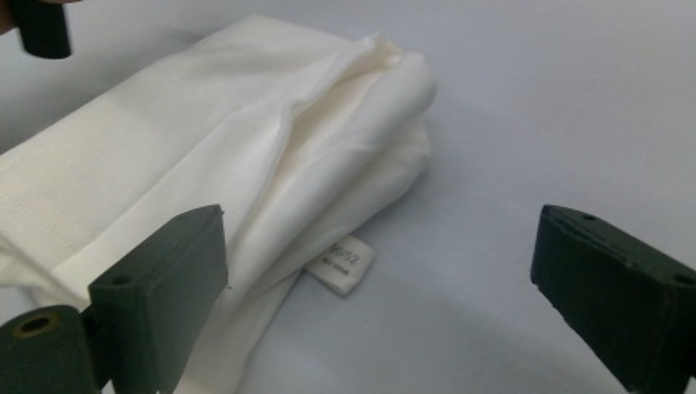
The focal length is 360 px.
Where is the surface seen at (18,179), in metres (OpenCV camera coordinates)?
(-0.131, -0.007, 0.142)

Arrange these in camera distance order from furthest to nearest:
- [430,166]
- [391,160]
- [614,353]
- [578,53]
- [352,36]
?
[352,36] > [578,53] > [430,166] > [391,160] > [614,353]

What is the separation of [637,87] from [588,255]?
158 millimetres

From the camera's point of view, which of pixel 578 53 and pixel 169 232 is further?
pixel 578 53

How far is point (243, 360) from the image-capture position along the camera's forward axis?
0.130 metres

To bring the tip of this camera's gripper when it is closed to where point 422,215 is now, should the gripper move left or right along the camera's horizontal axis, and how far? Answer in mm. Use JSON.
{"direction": "right", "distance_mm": 24}

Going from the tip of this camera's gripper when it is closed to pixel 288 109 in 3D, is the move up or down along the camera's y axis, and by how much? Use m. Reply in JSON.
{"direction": "up", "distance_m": 0.043}

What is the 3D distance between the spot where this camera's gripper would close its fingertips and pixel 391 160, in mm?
42

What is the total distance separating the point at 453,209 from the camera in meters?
0.153

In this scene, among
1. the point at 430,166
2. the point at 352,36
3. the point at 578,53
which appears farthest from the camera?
the point at 352,36

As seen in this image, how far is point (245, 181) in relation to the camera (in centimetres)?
13.6

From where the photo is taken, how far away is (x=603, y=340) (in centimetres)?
7.2

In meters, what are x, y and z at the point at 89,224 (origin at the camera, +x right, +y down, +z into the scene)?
(-0.099, 0.011, 0.135)

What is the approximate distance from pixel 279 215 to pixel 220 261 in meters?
0.042

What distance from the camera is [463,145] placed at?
0.567ft

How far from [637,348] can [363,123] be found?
3.88 inches

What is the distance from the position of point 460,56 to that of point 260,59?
119 mm

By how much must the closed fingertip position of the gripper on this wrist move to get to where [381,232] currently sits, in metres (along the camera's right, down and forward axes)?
(0.006, 0.009, 0.040)

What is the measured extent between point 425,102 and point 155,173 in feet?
0.369

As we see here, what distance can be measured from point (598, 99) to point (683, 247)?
0.083 metres

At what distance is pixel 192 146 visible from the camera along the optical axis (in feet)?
0.493

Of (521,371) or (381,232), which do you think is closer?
(521,371)

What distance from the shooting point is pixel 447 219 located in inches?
5.93

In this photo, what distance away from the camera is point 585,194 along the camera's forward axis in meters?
0.150

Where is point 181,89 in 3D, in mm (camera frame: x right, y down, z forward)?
(-80, -51, 170)

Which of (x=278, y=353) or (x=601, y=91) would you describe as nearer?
(x=278, y=353)

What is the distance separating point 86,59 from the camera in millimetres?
289
